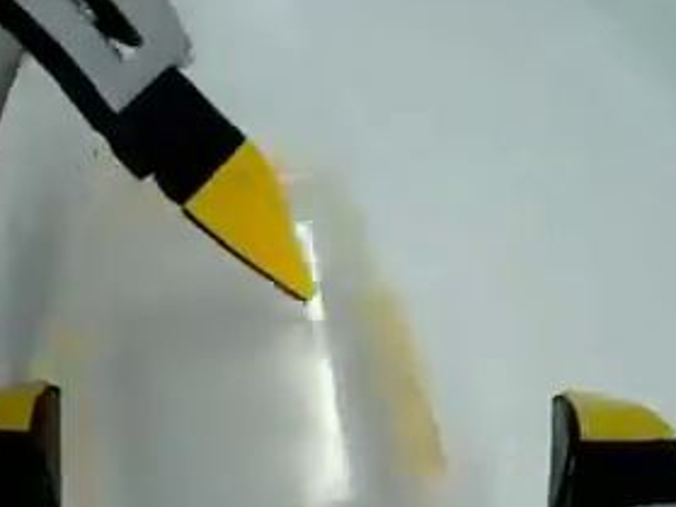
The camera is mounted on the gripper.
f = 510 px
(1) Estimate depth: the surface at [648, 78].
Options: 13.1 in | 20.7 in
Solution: 13.1 in
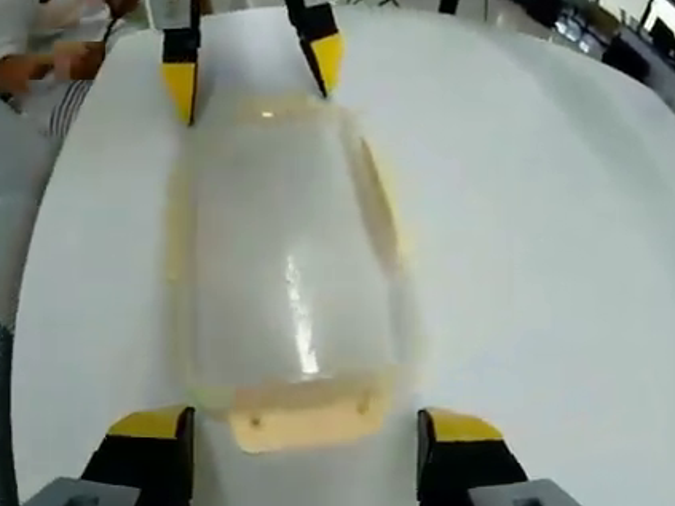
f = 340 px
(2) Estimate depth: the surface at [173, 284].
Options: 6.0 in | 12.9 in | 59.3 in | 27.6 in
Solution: 6.0 in
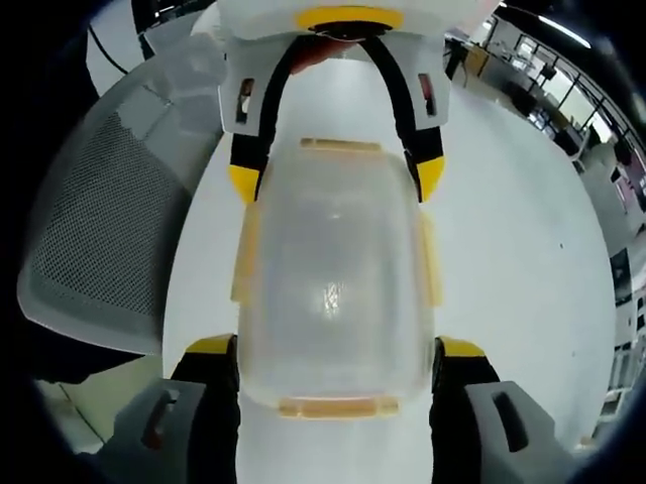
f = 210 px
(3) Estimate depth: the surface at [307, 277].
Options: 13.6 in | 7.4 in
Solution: 7.4 in
